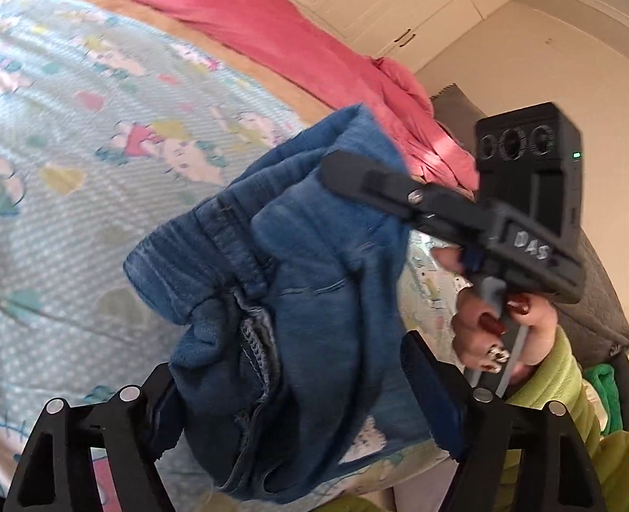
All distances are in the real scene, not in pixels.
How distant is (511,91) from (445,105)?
64.5 centimetres

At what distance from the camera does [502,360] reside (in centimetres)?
14.7

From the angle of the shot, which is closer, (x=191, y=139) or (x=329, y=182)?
(x=329, y=182)

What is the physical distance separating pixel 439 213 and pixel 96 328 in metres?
0.17

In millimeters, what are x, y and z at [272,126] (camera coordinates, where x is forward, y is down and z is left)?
(402, -196, 62)

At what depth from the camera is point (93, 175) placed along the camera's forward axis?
0.527 feet

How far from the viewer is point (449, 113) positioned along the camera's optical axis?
1766 mm

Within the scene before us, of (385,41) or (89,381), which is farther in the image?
(385,41)

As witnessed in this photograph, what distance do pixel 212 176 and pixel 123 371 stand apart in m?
0.20

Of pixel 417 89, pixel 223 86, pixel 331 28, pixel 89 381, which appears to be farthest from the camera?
pixel 331 28

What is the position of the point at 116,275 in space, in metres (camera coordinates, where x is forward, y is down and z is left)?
(0.143, 0.011, 0.118)

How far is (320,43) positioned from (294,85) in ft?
0.67

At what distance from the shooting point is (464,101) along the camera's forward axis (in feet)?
5.73

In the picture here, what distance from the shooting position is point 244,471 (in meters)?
0.10

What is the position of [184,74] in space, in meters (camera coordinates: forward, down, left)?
(0.317, -0.257, 0.181)

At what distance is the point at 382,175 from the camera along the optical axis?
0.10 m

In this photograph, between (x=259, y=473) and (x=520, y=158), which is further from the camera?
(x=520, y=158)

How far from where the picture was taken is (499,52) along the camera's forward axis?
5.633 ft

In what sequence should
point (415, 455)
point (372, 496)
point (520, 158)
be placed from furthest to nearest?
point (372, 496), point (415, 455), point (520, 158)

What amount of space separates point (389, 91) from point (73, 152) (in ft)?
3.87

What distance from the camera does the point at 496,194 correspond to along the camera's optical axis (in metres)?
0.16

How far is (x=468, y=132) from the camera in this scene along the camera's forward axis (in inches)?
63.73

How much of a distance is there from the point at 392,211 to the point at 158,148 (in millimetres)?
225
